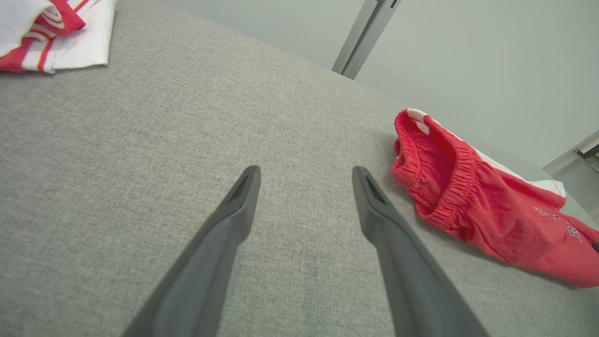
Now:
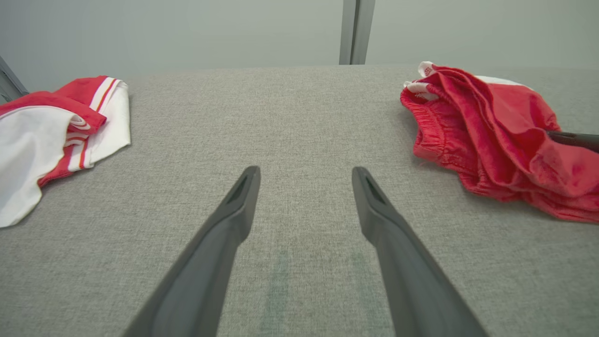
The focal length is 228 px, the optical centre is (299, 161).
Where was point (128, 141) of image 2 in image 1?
[105, 61]
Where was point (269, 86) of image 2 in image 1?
[273, 66]
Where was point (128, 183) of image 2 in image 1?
[95, 107]
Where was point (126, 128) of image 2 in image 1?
[106, 45]
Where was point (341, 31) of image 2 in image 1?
[344, 43]
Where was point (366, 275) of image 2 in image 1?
[330, 273]
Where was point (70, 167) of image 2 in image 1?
[24, 64]
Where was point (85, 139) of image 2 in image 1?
[50, 38]
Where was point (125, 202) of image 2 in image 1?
[87, 128]
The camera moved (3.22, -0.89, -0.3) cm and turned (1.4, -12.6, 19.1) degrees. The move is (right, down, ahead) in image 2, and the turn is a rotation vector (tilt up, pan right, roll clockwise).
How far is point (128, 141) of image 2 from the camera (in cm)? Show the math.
Same point in image 1: (105, 61)
Lens distortion: too large to triangulate
Depth by eye ≈ 22.0 cm
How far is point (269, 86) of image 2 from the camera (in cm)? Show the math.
Same point in image 1: (273, 66)
Lens distortion: small
With the camera's turn undone = (273, 66) rotated by (-1.4, 12.6, -19.1) degrees = (294, 79)
Shift in x = 294 − 269 = 25 px
Pixels from centre = 294 − 299 = -5 px
Depth = (focal length × move right − pixels from centre × move ahead) ÷ shift = (228 × 3.22 − (-5) × (-0.3)) ÷ 25 = (734.16 − 1.5) ÷ 25 = 732.66 ÷ 25 = 29.3 cm
